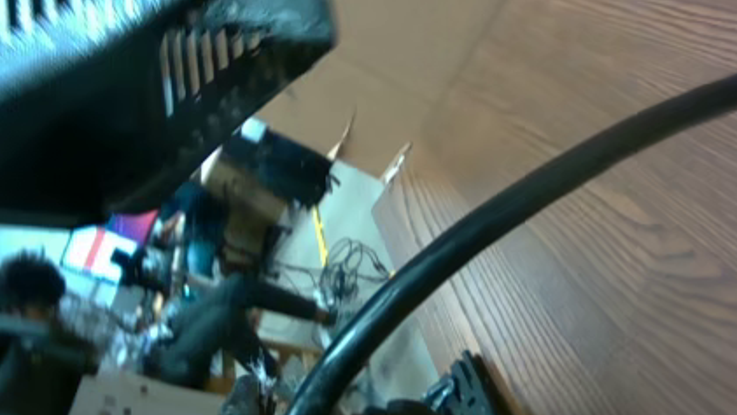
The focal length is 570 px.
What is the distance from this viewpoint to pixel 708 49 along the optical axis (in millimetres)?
500

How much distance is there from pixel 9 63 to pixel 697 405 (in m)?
0.434

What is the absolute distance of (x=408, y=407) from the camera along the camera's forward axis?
409 mm

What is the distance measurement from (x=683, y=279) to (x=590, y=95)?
0.757 ft

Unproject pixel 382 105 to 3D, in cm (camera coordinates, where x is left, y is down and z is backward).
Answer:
(-1.9, -15.6, -88.2)

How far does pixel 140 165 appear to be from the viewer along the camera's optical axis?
0.142 m

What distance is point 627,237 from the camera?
492mm

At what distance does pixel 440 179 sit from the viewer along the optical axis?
2.592 feet

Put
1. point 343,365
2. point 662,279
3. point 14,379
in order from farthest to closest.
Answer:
point 662,279
point 14,379
point 343,365

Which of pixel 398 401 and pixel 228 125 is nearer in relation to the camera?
pixel 228 125

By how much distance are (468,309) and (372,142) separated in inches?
14.45

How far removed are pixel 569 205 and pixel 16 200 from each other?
515 millimetres

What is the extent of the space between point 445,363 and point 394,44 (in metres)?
0.462

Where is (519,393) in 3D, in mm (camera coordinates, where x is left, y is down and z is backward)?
(-130, 163, -519)

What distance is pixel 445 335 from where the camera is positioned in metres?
0.640

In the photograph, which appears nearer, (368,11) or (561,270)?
(561,270)

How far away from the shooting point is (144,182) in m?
0.142

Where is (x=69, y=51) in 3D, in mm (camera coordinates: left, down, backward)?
(50, -26, -88)

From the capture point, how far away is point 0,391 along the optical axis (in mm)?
336

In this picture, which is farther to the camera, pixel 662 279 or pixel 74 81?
pixel 662 279

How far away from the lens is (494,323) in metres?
0.583

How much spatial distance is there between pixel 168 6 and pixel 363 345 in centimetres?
6.4

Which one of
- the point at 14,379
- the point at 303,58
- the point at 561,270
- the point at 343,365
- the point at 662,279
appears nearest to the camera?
the point at 343,365
